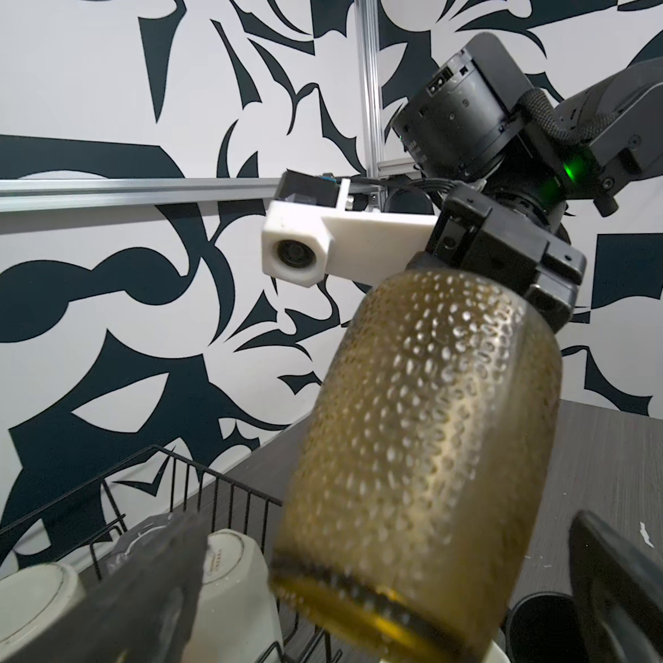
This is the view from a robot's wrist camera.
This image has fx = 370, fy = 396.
The pale cup at 233,577: still ahead of the fingertips after they advance 2 in in the direction they face?
Yes
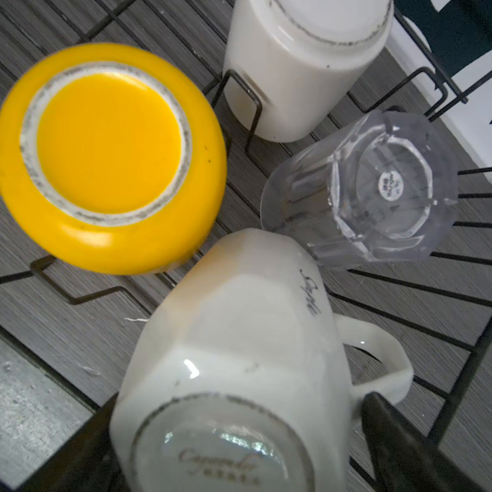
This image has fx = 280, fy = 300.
The white mug at 297,61: still ahead of the fingertips after they advance 5 in in the direction they face?
No
